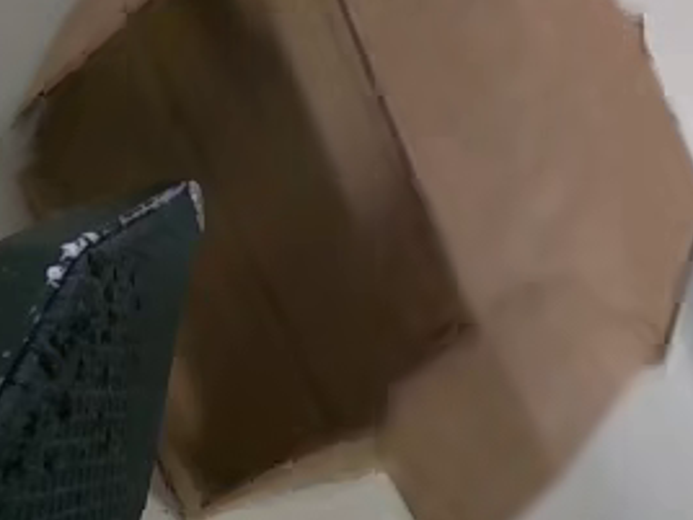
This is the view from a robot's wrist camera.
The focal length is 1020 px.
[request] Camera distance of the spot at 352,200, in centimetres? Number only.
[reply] 13.1
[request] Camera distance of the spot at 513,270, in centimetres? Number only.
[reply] 14.0
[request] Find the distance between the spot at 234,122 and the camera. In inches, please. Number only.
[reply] 5.3
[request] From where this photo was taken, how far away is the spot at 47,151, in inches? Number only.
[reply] 5.9
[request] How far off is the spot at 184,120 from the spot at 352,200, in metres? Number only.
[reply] 0.026
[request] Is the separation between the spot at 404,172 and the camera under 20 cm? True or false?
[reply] true
